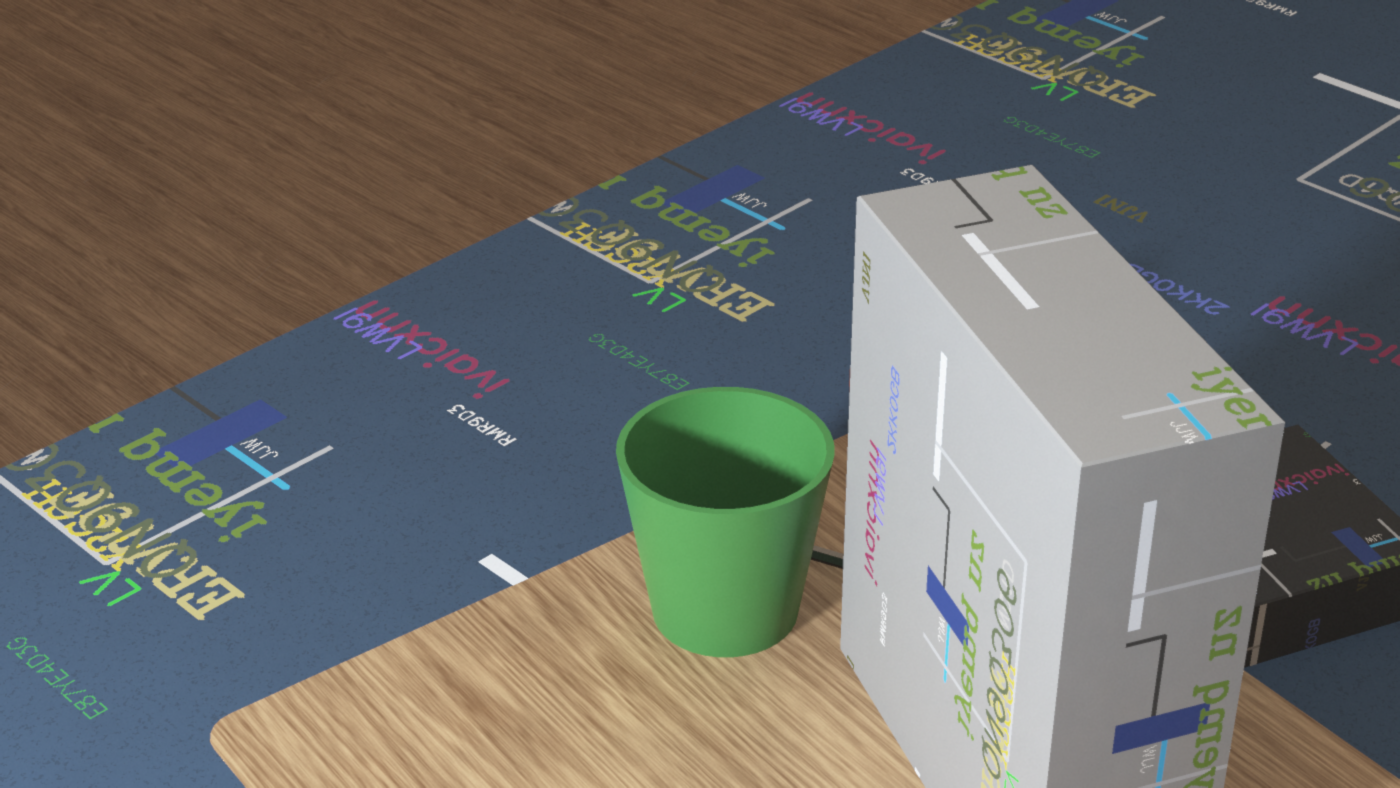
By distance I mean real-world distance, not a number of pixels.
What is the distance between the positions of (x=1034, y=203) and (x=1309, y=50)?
0.595 m

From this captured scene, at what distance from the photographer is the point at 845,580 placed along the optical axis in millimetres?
834

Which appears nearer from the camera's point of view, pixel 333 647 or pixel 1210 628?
pixel 1210 628

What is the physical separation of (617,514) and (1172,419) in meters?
0.333

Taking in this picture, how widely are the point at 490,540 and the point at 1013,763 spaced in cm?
27.7

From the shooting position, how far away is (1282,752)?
80.9 centimetres

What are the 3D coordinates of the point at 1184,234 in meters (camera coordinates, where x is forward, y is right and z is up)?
(1.108, 0.235, 0.077)

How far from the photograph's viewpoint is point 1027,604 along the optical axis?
67.7 centimetres

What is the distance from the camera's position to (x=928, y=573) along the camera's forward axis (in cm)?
75.1

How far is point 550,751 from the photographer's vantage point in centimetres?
81.2

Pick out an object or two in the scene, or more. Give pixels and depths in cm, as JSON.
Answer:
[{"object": "cup", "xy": [725, 554], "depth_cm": 81.4}]

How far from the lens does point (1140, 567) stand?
25.66 inches

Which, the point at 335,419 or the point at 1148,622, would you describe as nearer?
the point at 1148,622

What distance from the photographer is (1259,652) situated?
2.768 ft

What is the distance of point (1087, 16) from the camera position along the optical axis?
131.3 centimetres

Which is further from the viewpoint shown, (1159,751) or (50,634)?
(50,634)

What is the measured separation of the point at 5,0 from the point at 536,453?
222.7 centimetres

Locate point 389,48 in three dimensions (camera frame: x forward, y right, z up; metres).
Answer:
(2.834, -0.384, 0.428)
